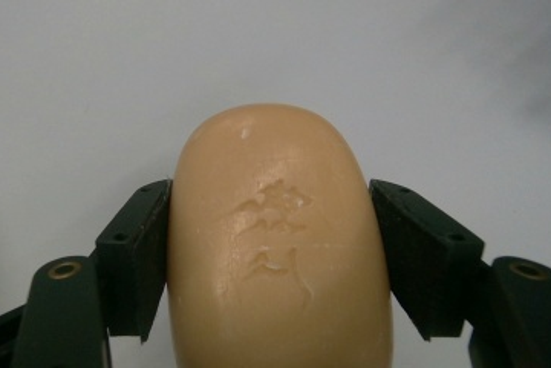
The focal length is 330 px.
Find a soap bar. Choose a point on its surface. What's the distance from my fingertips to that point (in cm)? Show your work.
Where the fingertips would meet: pixel (264, 206), depth ≈ 11.4 cm
Soap bar: pixel (279, 281), depth ≈ 7.1 cm
Forward = object depth − fingertip depth = 7.1 − 11.4 = -4.3 cm
Right of the fingertips ≈ 0.0 cm
Down from the fingertips ≈ 1.3 cm
Total distance = √(forward² + right² + down²) = √((-4.3)² + 0.0² + 1.3²) = 4.5 cm
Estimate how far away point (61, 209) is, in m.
0.179
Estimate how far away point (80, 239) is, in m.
0.171
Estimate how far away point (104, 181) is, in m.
0.187
